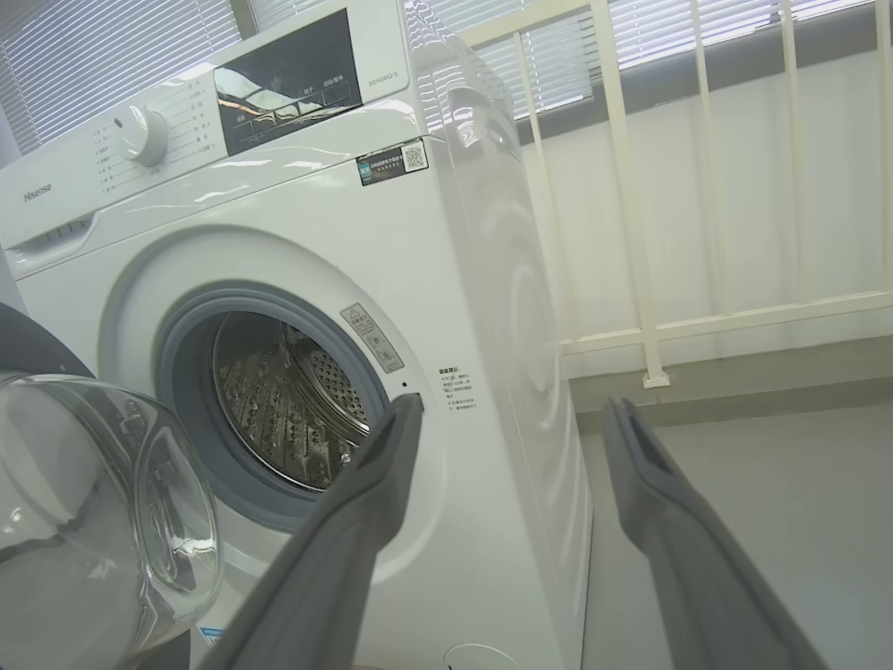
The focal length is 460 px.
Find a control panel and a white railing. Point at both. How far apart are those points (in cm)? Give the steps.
Control panel: pixel (286, 85), depth ≈ 40.1 cm
White railing: pixel (628, 184), depth ≈ 116.7 cm
Gap across the image ≈ 57.0 cm
Depth gap = 116.7 - 40.1 = 76.6 cm
Straight-line distance = sqrt(gap across the image^2 + depth gap^2) = sqrt(57.0^2 + 76.6^2) = 95.5 cm
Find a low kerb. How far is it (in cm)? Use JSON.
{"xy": [834, 363], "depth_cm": 118.0}
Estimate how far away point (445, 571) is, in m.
0.545
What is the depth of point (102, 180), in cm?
48.0
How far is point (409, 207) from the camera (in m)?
0.404
